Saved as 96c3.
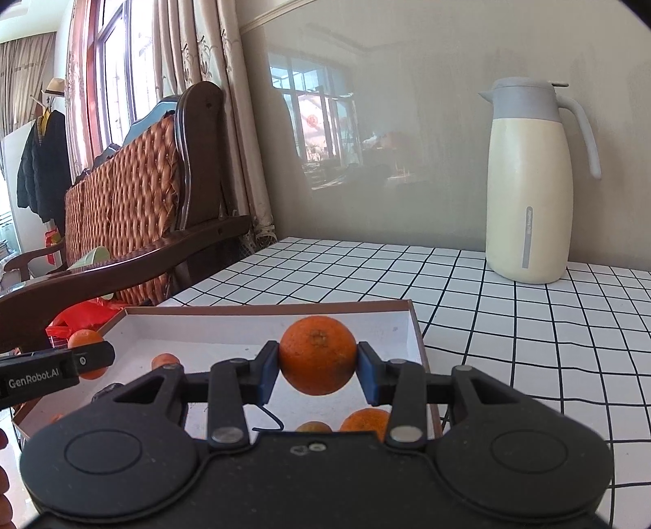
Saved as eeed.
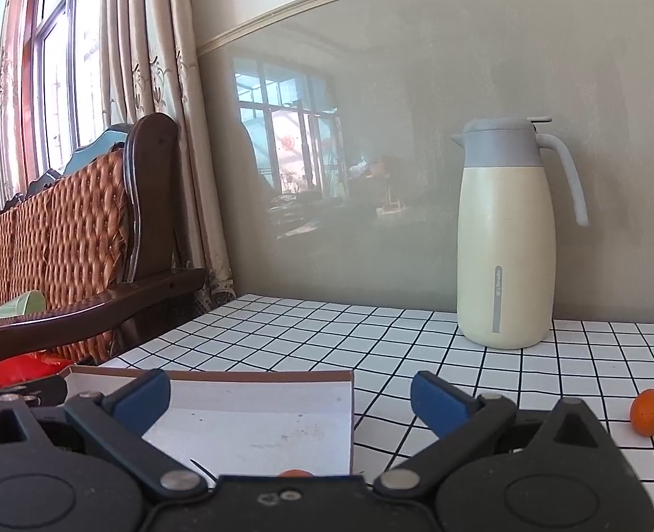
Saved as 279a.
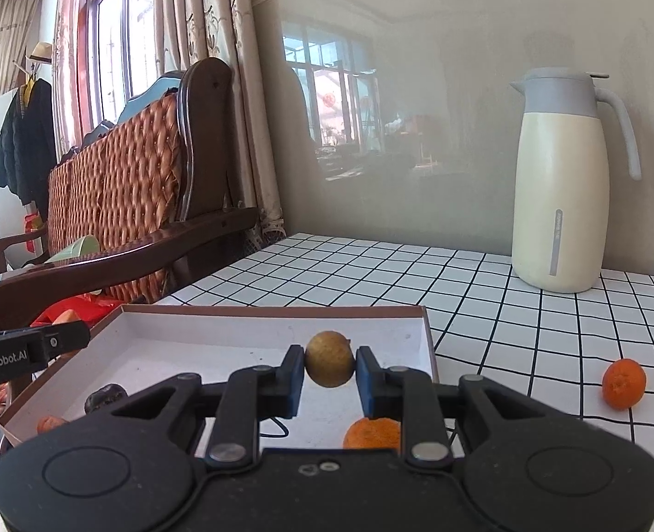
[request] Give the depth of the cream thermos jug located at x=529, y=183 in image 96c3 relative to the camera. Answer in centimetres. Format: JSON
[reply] {"answer_cm": 28.9}
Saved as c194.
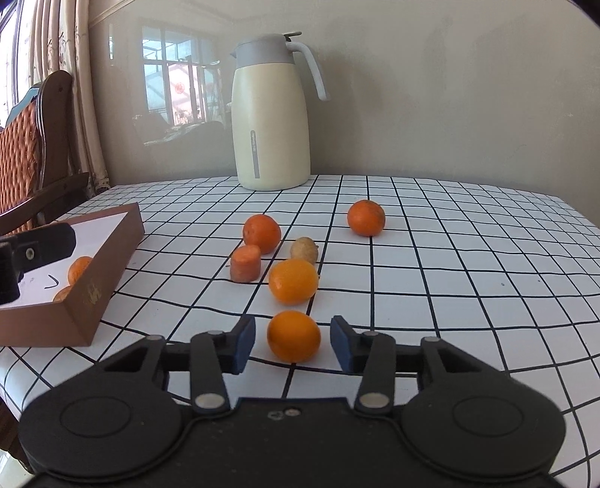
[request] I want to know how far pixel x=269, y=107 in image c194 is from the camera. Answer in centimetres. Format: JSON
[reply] {"answer_cm": 38.9}
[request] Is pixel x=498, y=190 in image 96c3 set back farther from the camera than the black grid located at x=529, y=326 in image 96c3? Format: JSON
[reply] {"answer": true}
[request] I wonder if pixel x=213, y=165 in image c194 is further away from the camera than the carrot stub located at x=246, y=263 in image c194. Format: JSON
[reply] {"answer": true}
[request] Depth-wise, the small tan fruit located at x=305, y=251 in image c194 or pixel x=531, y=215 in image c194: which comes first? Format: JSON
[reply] {"answer": "small tan fruit located at x=305, y=251 in image c194"}
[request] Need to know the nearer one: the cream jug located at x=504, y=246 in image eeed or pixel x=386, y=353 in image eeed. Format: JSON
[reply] {"answer": "cream jug located at x=504, y=246 in image eeed"}
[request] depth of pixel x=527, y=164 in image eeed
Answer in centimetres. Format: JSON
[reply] {"answer_cm": 36.7}
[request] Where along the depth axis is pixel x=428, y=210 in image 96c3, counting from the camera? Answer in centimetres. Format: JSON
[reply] {"answer_cm": 51.3}
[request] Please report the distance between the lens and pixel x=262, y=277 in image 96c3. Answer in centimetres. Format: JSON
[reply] {"answer_cm": 47.9}
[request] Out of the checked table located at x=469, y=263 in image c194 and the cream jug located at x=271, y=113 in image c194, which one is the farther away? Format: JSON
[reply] {"answer": "cream jug"}
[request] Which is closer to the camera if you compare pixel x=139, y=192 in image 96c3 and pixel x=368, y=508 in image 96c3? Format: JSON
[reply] {"answer": "pixel x=368, y=508 in image 96c3"}
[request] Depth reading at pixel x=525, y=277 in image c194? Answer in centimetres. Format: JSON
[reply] {"answer_cm": 20.4}
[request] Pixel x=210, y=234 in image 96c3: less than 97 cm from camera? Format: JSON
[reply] {"answer": true}
